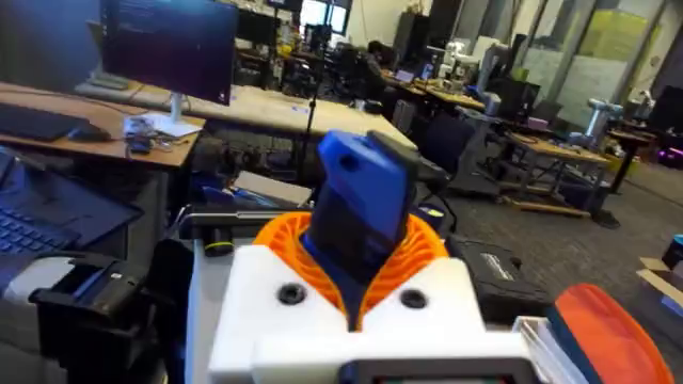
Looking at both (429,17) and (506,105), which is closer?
(506,105)

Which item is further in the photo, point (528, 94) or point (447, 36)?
point (447, 36)

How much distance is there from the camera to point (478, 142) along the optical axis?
3.753 metres

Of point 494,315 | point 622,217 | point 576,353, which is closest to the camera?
point 576,353

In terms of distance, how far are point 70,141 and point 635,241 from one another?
14.876 ft

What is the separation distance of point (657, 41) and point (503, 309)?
217.45 inches

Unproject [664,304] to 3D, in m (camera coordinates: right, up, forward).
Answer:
(2.202, -0.820, 2.699)

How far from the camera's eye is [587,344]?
606 millimetres

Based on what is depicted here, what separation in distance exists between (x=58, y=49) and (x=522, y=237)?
331.5 centimetres

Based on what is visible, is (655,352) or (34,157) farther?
(34,157)

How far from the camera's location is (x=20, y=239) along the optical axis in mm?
600

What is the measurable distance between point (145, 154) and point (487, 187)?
133.49 inches

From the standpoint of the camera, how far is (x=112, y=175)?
43.96 inches

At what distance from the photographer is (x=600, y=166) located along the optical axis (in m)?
3.986

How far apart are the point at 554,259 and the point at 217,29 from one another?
2.823 meters

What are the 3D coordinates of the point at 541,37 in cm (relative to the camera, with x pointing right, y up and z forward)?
(243.9, 186.0, 487.4)

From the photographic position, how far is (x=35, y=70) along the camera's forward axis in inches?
75.23

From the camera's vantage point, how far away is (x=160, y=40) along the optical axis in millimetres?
1359

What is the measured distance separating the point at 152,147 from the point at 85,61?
1.193m

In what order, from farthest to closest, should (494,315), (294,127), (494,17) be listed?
(494,17) → (294,127) → (494,315)

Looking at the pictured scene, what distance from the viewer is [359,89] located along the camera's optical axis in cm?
408.5

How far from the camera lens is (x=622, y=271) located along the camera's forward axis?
10.069ft

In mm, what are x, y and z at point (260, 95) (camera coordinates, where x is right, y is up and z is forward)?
(-465, 496, 2126)
